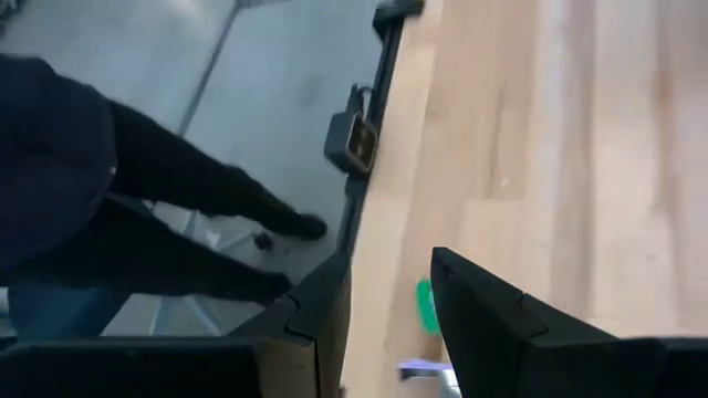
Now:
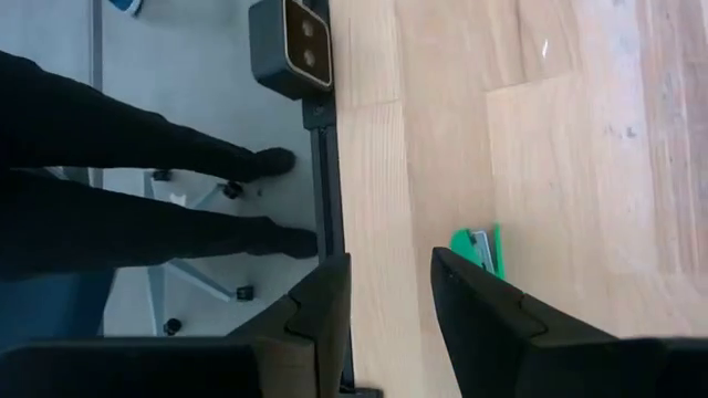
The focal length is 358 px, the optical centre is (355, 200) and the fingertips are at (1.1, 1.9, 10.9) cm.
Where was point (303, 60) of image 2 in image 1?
[356, 151]
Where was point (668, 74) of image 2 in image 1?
[571, 216]
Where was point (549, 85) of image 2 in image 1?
[503, 205]
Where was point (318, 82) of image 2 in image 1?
[361, 166]
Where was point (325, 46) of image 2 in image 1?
[372, 147]
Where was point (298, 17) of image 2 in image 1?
[360, 125]
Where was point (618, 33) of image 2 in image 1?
[548, 184]
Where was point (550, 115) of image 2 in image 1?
[500, 223]
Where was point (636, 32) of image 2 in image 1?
[556, 185]
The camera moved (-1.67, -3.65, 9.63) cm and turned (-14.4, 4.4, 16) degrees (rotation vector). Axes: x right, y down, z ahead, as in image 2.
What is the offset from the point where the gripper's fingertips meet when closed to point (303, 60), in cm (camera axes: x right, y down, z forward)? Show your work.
Same point in image 1: (356, 151)
Lens distortion: small
With the camera's turn undone = (356, 151) rotated by (14.4, -4.4, -16) degrees = (300, 61)
Shift in x = 300 - 303 = -3 px, too small to triangulate
Estimated depth ≈ 20.0 cm
Right of the camera = (x - centre x) * depth / focal length = (303 - 355) * 20.0 / 358 = -2.9 cm
Down from the camera = (y - centre y) * depth / focal length = (60 - 200) * 20.0 / 358 = -7.8 cm
Offset = (right, down, depth) - fingertips = (-2.9, -7.8, 20.0) - (1.1, 1.9, 10.9) = (-4.0, -9.7, 9.1) cm
Is that point where the fingertips would close? no
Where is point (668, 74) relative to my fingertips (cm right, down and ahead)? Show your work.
Same point in image 1: (571, 216)
Lens distortion: small
With the camera's turn undone = (571, 216) rotated by (14.4, -4.4, -16) degrees = (527, 70)
Shift in x = 527 - 668 = -141 px
Pixels from centre = 527 - 355 = 172 px
Depth = (focal length * move right - pixels from centre * move ahead) / shift = (358 * (-1.67) - 172 * 9.63) / (-141) = (-597.86 - 1656.36) / (-141) = -2254.22 / (-141) = 16.0 cm
Right of the camera ≈ 14.2 cm
Down from the camera ≈ -5.7 cm
Offset = (right, down, depth) - fingertips = (14.2, -5.7, 16.0) - (1.1, 1.9, 10.9) = (13.1, -7.6, 5.1) cm
Is that point where the fingertips would close? no
